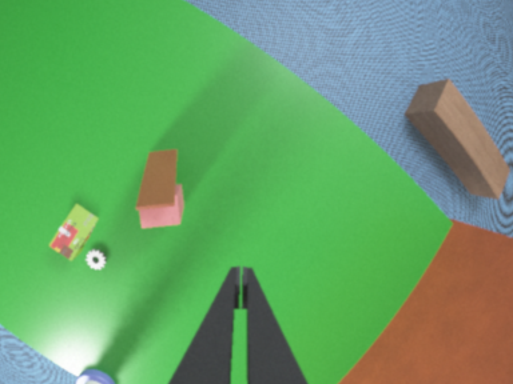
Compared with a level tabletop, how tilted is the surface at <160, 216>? ~0°
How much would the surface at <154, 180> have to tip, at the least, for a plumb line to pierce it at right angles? ~67°
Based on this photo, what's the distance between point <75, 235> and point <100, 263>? ~0.07 metres
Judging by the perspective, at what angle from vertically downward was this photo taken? ~14°
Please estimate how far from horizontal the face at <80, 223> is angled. ~35°
